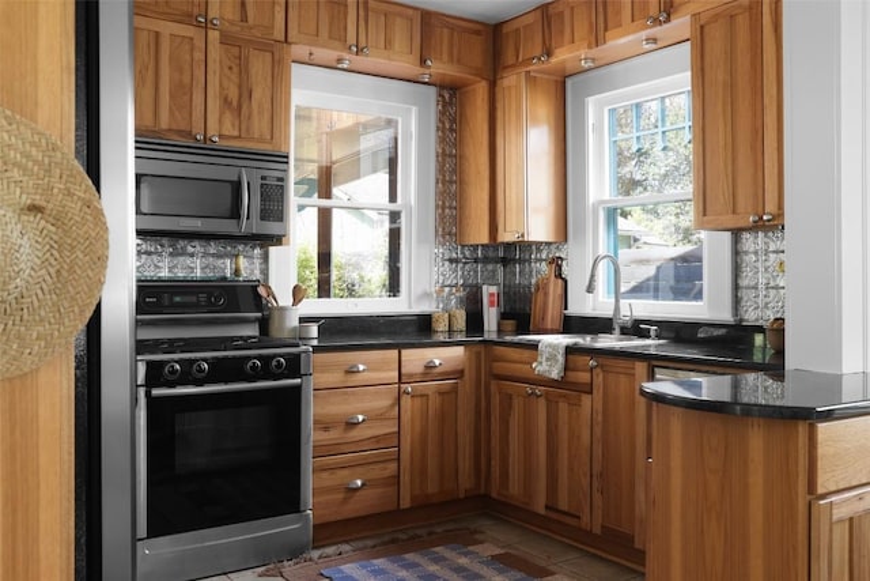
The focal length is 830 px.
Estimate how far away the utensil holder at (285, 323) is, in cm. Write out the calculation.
Opposite edges: (284, 305), (284, 338)
Actual span ≈ 15.3 cm
Apparent span = 338 - 305 = 33 px
Distance = focal length * actual span / apparent span = 830 * 15.3 / 33 = 384.8 cm
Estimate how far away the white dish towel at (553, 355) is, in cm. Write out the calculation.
Opposite edges: (559, 335), (545, 378)
Actual span ≈ 19.7 cm
Apparent span = sqrt((559 - 545)^2 + (378 - 335)^2) = 45 px
Distance = focal length * actual span / apparent span = 830 * 19.7 / 45 = 363.4 cm
